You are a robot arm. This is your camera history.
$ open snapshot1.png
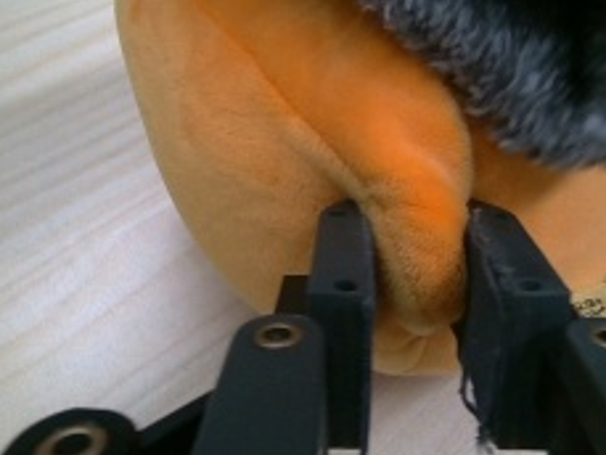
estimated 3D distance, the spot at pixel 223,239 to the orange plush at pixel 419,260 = 4.2 centimetres
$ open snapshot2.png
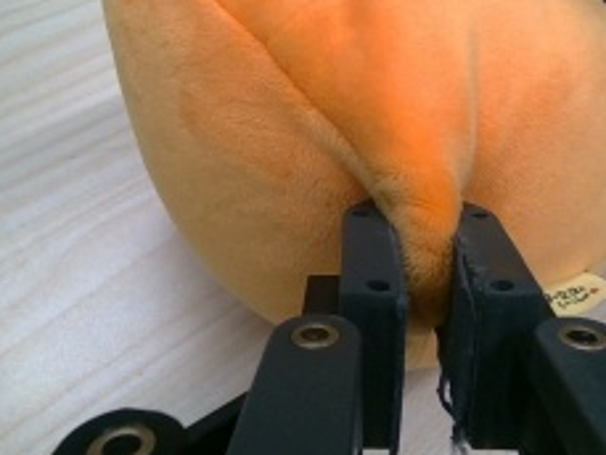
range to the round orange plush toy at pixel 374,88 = 8.8 centimetres
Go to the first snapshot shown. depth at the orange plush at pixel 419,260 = 9.1 centimetres
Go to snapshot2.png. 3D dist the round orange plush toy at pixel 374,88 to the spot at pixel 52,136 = 14.6 centimetres
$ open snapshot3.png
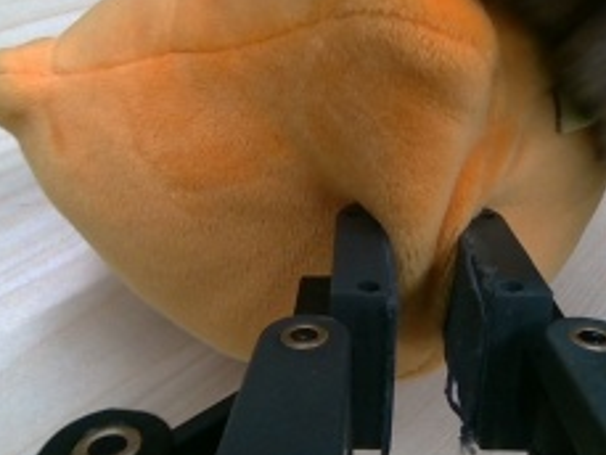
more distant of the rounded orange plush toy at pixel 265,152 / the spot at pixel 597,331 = the rounded orange plush toy at pixel 265,152
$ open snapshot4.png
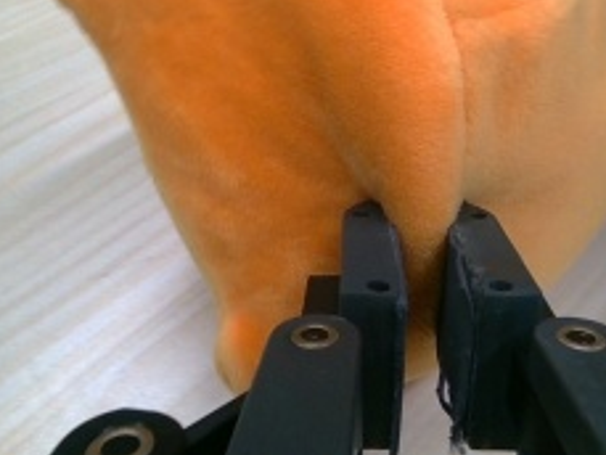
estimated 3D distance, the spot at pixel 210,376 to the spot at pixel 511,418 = 9.4 centimetres
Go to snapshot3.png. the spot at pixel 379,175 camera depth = 8.8 centimetres
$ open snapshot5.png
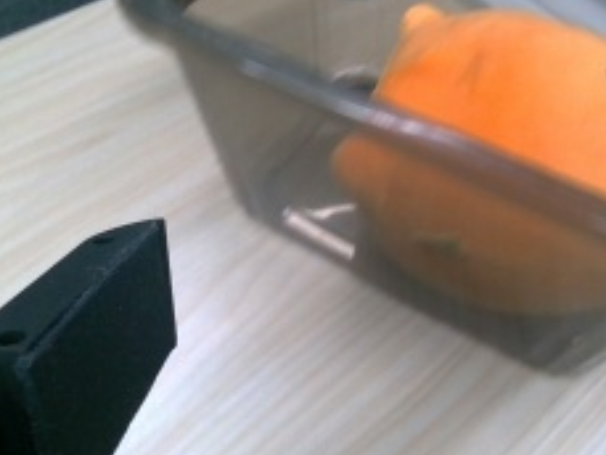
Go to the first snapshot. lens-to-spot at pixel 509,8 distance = 8.5 centimetres
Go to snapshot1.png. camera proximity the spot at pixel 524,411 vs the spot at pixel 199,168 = the spot at pixel 524,411
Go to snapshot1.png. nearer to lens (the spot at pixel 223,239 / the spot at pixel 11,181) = the spot at pixel 223,239
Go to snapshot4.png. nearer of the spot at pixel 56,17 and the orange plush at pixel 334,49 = the orange plush at pixel 334,49
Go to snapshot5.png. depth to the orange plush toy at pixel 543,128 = 18.6 centimetres
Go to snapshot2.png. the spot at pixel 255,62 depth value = 9.3 centimetres
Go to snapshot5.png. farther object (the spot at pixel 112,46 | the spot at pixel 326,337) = the spot at pixel 112,46
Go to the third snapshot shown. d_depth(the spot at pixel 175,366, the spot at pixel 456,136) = 8.5 centimetres
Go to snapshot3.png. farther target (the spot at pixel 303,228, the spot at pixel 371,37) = the spot at pixel 303,228
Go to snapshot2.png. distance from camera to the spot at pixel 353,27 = 9.7 centimetres
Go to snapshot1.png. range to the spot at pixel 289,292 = 9.0 centimetres
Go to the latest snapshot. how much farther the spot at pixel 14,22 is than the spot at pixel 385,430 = 117.9 centimetres
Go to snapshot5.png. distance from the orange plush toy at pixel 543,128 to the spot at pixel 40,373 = 17.0 centimetres
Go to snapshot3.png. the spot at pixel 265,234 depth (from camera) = 10.3 centimetres
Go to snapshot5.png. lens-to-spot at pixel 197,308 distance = 27.1 centimetres
